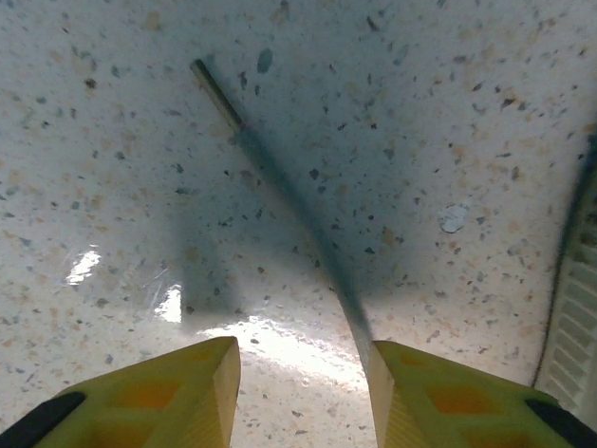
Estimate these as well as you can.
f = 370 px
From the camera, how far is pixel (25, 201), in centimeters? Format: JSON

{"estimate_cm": 9.4}

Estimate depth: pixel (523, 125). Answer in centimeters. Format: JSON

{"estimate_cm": 9.5}

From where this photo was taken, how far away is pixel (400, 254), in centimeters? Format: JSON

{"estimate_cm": 10.3}

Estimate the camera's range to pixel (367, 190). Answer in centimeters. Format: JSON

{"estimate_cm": 9.7}

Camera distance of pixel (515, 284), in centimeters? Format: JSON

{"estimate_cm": 10.7}

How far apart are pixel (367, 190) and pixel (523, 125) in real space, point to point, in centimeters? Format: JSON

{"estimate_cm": 4.3}

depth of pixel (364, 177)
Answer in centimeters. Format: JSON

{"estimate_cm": 9.6}

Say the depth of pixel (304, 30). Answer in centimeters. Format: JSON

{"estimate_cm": 8.6}

